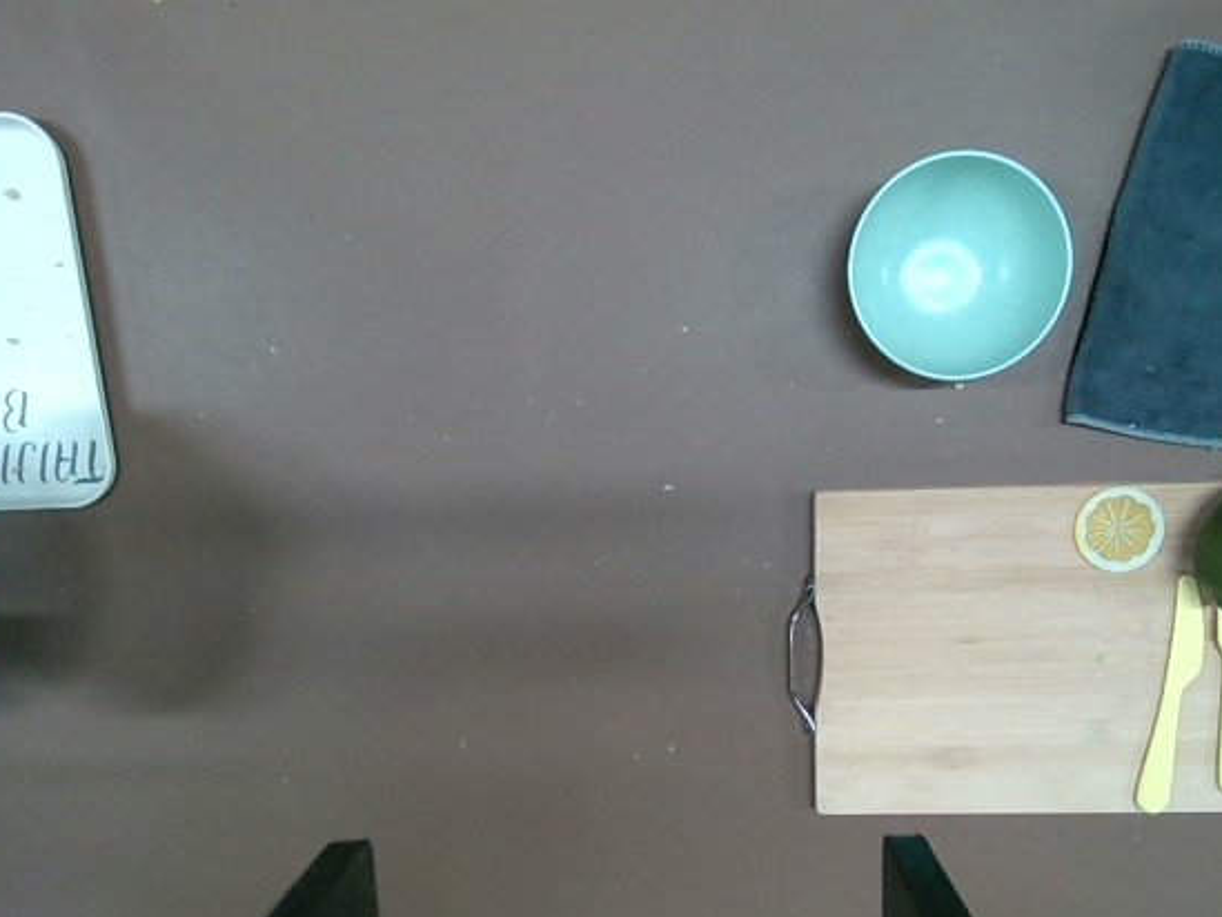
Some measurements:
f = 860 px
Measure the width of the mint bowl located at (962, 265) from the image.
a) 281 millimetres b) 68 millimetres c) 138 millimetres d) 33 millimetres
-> c
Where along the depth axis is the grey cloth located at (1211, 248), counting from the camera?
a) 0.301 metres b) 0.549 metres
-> b
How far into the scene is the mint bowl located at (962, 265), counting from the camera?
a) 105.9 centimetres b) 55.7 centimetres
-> b
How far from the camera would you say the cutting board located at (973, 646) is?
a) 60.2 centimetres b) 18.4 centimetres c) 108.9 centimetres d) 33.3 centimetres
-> a
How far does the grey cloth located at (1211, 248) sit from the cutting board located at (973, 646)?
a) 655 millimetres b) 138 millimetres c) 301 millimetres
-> c
